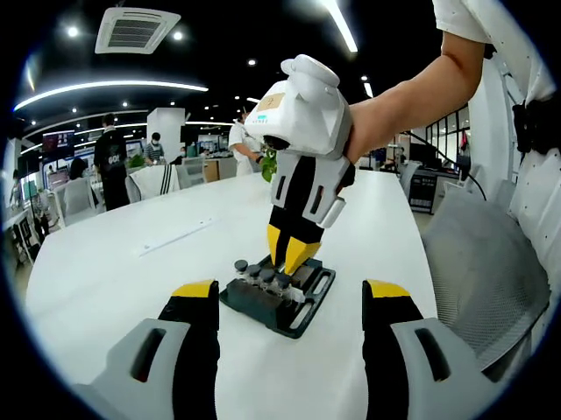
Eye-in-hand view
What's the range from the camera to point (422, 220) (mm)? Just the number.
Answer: 2166
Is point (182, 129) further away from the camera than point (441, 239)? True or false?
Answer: True
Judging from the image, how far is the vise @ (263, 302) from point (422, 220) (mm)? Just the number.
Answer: 2798
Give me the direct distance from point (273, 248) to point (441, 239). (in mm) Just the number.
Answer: 373
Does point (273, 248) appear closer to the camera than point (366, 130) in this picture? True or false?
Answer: False
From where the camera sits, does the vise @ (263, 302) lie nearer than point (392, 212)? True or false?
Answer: True
